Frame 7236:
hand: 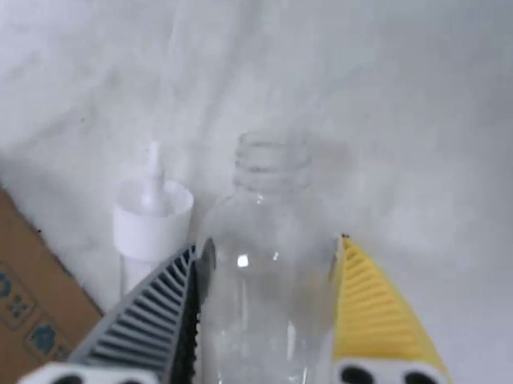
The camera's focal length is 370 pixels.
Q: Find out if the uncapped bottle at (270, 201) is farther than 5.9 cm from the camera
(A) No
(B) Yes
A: (B)
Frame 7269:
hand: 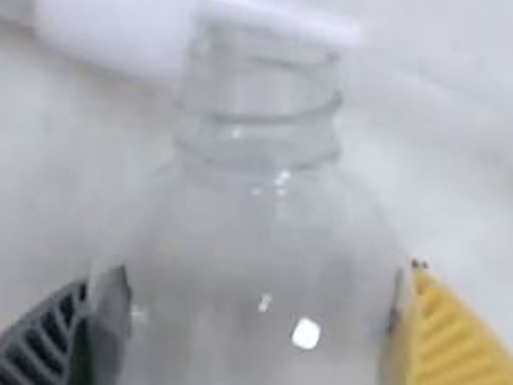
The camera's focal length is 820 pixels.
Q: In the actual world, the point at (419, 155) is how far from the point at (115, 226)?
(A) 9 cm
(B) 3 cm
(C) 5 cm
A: (C)
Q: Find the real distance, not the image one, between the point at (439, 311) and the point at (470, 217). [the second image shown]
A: 2 cm.
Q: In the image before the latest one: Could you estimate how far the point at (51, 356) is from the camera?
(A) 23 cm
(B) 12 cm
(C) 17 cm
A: (B)
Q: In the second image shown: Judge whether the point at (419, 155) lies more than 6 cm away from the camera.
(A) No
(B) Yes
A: (B)
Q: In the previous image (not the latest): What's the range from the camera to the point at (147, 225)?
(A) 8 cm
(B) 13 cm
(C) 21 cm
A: (B)
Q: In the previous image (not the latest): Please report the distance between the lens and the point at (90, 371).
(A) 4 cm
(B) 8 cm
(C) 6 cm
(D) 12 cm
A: (B)
